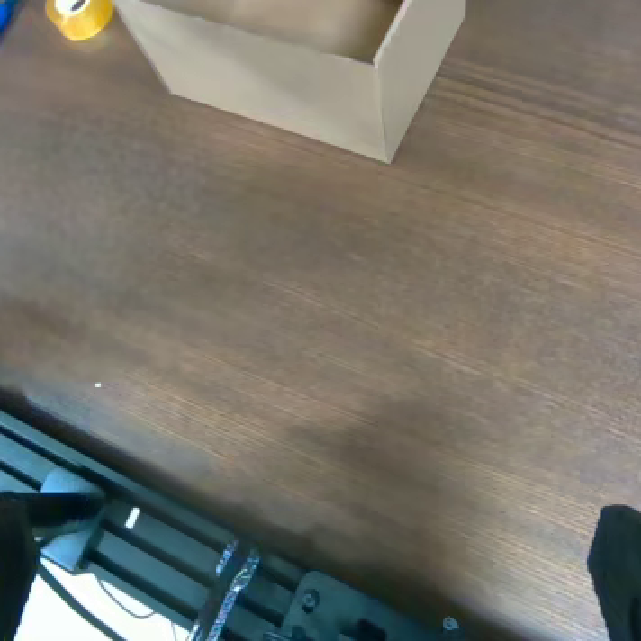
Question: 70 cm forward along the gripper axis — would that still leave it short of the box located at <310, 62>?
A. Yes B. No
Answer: B

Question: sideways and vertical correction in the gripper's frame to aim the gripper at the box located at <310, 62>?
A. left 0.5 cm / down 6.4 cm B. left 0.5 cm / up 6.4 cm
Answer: B

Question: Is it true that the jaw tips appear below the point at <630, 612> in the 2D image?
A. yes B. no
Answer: B

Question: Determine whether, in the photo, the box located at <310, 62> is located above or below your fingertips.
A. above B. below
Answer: A

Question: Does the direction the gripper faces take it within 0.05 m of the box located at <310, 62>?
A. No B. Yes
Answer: A

